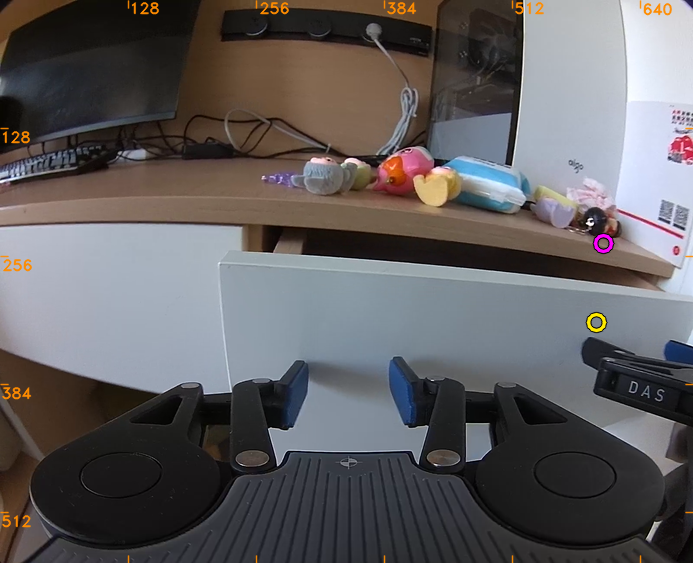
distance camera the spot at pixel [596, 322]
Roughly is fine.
6 inches

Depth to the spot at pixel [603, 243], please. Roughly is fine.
10 inches

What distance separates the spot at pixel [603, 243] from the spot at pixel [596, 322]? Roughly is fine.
7 inches

